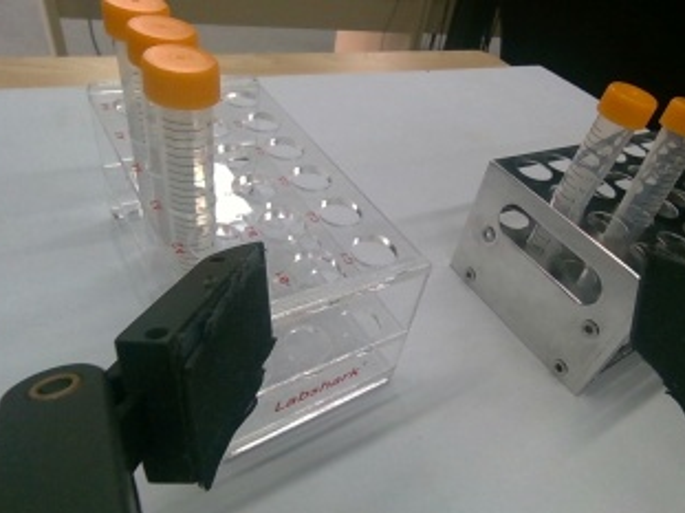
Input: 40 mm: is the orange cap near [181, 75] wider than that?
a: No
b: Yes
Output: a
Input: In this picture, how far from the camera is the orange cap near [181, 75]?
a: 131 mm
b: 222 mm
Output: a
